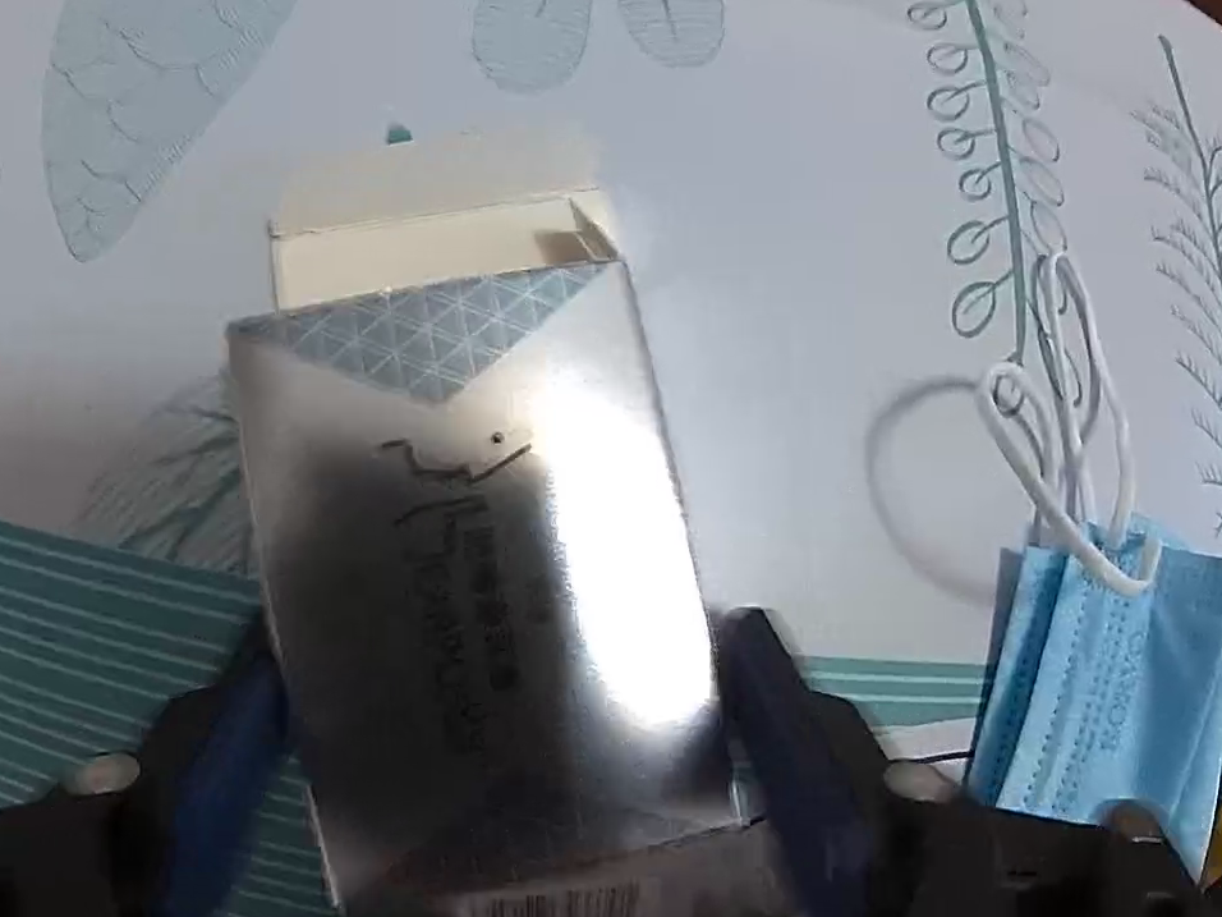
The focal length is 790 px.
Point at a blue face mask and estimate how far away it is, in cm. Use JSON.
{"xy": [1112, 679], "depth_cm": 10.8}
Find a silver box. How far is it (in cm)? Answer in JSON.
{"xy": [473, 541], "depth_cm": 10.4}
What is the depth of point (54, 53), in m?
0.135
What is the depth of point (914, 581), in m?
0.123
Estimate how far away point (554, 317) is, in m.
0.111
